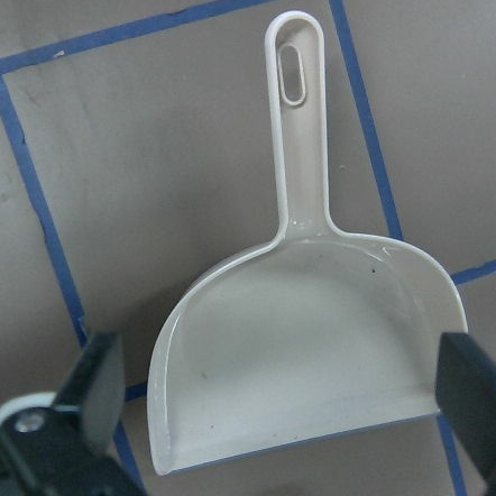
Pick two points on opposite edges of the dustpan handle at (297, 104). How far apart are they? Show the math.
Real size ≈ 15.9 cm
Endpoints: (292, 11), (306, 236)
Apparent size = √((306 − 292)² + (236 − 11)²) = 225 px
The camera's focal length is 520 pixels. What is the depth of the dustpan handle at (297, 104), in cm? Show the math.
Depth = focal length × real size ÷ apparent size = 520 × 15.9 ÷ 225 = 36.7 cm
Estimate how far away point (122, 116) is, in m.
0.360
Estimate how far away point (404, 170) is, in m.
0.390
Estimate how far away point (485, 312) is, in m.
0.400
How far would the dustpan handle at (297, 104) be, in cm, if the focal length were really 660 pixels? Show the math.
Depth = focal length × real size ÷ apparent size = 660 × 15.9 ÷ 225 = 46.6 cm
